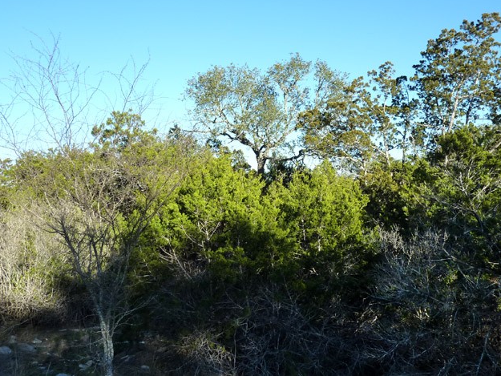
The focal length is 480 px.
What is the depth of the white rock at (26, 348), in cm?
950.0
